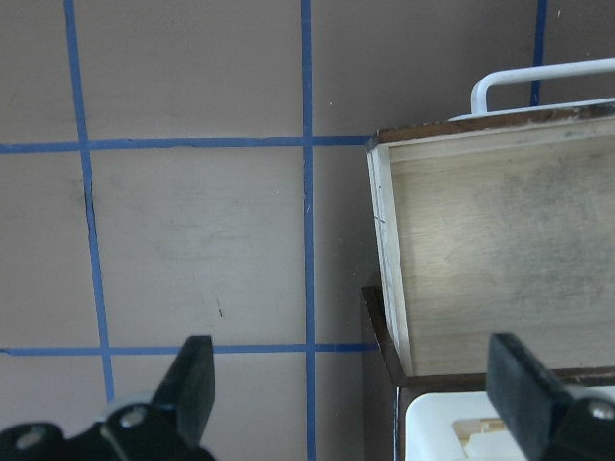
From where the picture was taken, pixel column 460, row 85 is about 47.8 centimetres away.
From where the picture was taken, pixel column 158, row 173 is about 50.3 centimetres away.
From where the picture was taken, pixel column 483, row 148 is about 35.4 centimetres away.
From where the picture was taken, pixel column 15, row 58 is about 48.2 centimetres away.
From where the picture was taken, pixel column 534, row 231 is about 38.6 centimetres away.
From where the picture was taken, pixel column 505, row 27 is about 46.6 centimetres away.
